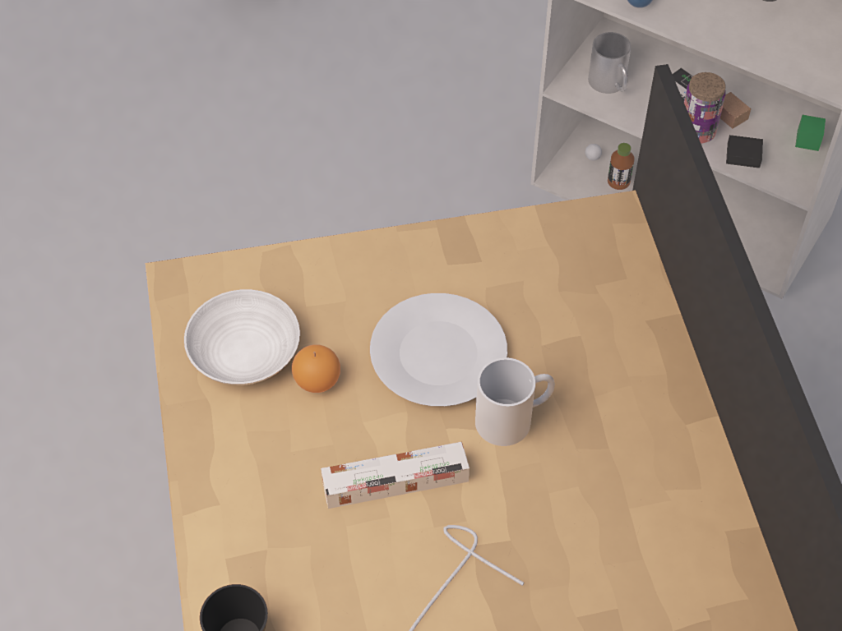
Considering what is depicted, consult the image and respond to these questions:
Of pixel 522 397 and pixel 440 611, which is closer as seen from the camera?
pixel 440 611

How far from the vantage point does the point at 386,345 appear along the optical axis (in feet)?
7.169

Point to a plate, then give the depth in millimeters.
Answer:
(436, 347), 2191 millimeters

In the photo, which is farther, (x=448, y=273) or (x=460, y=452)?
(x=448, y=273)

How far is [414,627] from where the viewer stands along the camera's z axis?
192.8 centimetres

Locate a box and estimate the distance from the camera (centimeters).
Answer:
(395, 475), 202.2 centimeters

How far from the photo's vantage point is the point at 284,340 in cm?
218.6

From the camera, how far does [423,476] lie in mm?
2021

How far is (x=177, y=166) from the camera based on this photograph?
344.8 cm

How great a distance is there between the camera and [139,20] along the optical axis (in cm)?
374.1

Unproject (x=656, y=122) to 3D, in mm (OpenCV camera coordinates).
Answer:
(357, -292, 2206)

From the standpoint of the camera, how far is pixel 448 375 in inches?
85.14

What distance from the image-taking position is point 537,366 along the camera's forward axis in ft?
7.140

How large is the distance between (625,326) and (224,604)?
0.743 meters

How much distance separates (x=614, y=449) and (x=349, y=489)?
389 millimetres

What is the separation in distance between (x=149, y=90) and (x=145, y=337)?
2.447ft

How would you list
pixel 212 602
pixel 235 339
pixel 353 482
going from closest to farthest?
pixel 212 602 → pixel 353 482 → pixel 235 339

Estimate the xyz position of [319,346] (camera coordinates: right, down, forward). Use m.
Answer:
(-0.148, 0.045, 2.125)

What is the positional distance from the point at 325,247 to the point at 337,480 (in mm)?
446
